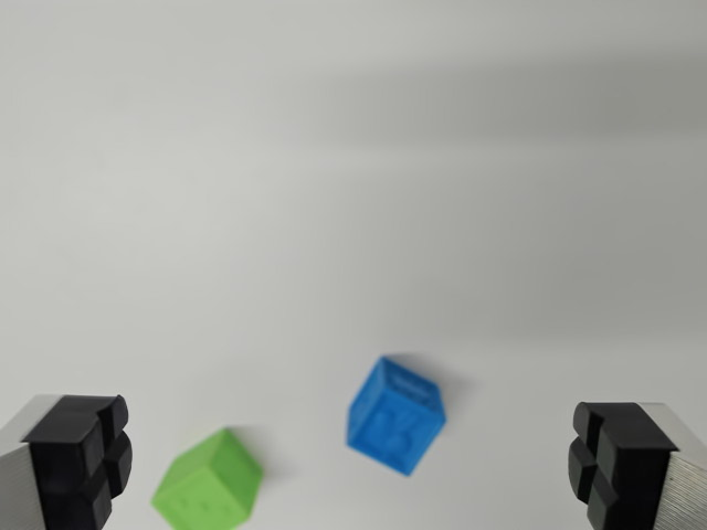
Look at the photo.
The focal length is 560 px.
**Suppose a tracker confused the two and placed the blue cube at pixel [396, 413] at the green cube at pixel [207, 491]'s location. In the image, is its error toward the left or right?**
left

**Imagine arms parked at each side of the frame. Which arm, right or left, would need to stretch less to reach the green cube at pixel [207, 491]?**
left

